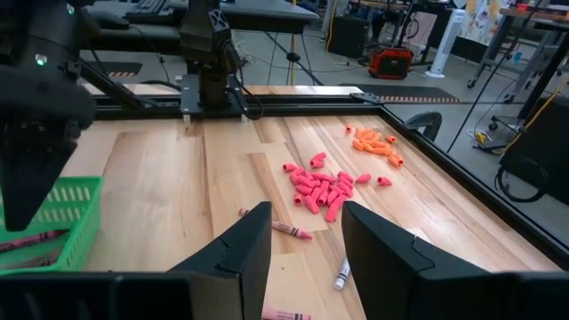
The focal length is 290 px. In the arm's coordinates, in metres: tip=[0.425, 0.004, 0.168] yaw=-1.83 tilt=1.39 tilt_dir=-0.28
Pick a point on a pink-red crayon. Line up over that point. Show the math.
Pink-red crayon: at (22, 243)
Going straight down, the gripper lands: below the picture
Offset right in the picture ≈ -0.249 m
Offset up in the picture ≈ 0.113 m
Picture right, in the arm's axes = (cos(yaw), sin(yaw)) = (cos(-1.83), sin(-1.83)) = (-0.256, -0.967)
Picture up, in the arm's axes = (-sin(yaw), cos(yaw)) = (0.967, -0.256)
Move = offset right * picture right + offset up * picture up = -0.249 * (-0.256, -0.967) + 0.113 * (0.967, -0.256) = (0.173, 0.212) m
Goal = tip + move = (0.425, 0.004) + (0.173, 0.212) = (0.598, 0.216) m
Distance to move = sqrt(0.173^2 + 0.212^2) = 0.274 m
Lined up before moving (within 0.02 m)? 0.274 >= 0.02, so no
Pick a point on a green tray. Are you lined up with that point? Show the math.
Green tray: at (69, 209)
Going straight down, the gripper lands: below the picture
Offset right in the picture ≈ -0.219 m
Offset up in the picture ≈ 0.144 m
Picture right, in the arm's axes = (cos(yaw), sin(yaw)) = (cos(-1.83), sin(-1.83)) = (-0.256, -0.967)
Picture up, in the arm's axes = (-sin(yaw), cos(yaw)) = (0.967, -0.256)
Move = offset right * picture right + offset up * picture up = -0.219 * (-0.256, -0.967) + 0.144 * (0.967, -0.256) = (0.195, 0.175) m
Goal = tip + move = (0.425, 0.004) + (0.195, 0.175) = (0.620, 0.179) m
Distance to move = sqrt(0.195^2 + 0.175^2) = 0.262 m
Lined up (within 0.02 m)? 0.262 >= 0.02, so no
